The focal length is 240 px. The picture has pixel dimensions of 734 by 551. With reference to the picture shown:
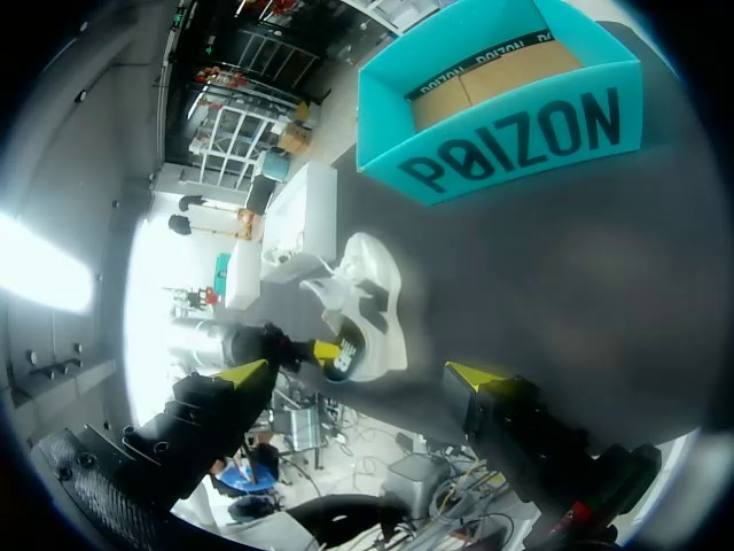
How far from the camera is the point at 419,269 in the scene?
41.6 cm

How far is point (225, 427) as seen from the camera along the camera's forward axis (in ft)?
0.213

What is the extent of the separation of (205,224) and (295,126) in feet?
8.380

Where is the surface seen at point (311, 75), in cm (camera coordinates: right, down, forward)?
(-96.8, -404.0, 353.7)

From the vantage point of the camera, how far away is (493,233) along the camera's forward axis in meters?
0.309

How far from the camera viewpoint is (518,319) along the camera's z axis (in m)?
0.267

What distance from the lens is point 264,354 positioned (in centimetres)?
35.9

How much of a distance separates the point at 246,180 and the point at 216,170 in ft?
2.562

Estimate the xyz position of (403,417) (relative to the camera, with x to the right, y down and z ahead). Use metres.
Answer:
(0.081, 0.263, 0.396)

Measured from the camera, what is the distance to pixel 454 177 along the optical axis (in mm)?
307

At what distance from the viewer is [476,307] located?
0.322 metres

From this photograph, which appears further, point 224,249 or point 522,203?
point 224,249

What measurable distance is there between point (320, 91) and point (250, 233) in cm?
294.2

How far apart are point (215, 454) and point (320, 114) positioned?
3720mm

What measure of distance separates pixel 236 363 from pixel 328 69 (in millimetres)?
4544

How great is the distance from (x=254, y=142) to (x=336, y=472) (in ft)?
14.859

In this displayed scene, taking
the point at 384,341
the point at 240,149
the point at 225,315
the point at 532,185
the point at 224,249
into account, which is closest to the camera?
the point at 532,185

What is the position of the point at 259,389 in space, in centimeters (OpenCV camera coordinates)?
(-4.4, 5.0, 9.3)

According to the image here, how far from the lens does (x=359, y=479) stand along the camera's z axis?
148.7cm

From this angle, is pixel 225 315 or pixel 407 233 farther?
pixel 225 315

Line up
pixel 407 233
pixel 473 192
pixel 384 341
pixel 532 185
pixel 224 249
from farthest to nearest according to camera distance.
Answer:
1. pixel 224 249
2. pixel 407 233
3. pixel 384 341
4. pixel 473 192
5. pixel 532 185

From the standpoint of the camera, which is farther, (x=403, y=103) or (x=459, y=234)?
(x=403, y=103)

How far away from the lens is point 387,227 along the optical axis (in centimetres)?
49.2
